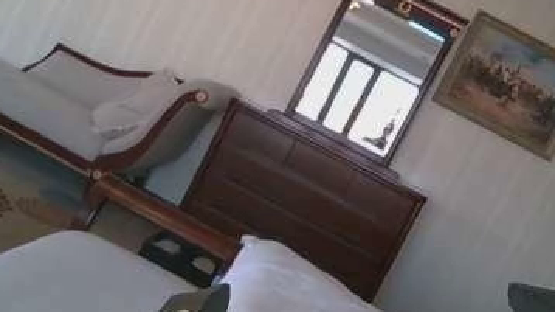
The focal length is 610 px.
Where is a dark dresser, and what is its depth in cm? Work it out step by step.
Location: (270, 179)
Opposite edges: (208, 151), (398, 246)
Apparent size = √((398 - 208)² + (246 - 151)²) = 212 px
True size ≈ 112.6 cm
Distance = focal length × true size / apparent size = 610 × 112.6 / 212 = 324.0 cm
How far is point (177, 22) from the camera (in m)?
3.69
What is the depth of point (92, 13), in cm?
369.0
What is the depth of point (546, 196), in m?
3.69
